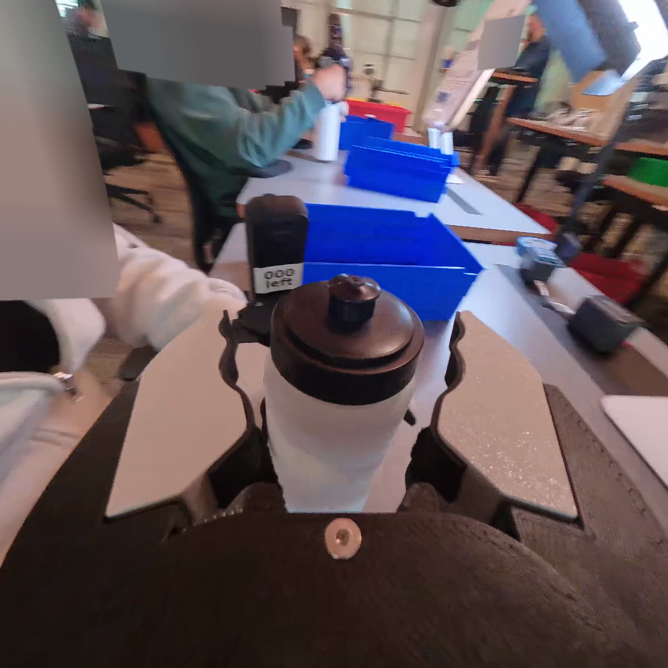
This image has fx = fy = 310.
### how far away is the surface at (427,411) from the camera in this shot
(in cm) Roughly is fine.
Approximately 35 centimetres.

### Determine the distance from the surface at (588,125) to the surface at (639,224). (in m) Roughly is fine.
0.96 metres

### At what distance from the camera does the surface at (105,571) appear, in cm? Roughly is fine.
It's roughly 5 centimetres from the lens.

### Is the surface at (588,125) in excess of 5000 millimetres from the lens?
no

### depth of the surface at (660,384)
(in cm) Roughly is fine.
It's about 43 centimetres away.

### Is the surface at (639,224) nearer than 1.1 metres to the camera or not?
no

